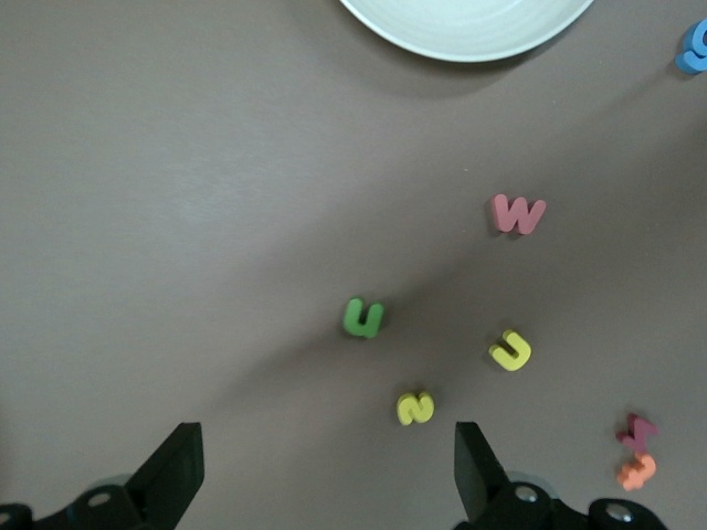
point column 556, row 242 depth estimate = 0.294 m
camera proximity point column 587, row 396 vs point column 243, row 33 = point column 243, row 33
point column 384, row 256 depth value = 0.284 m
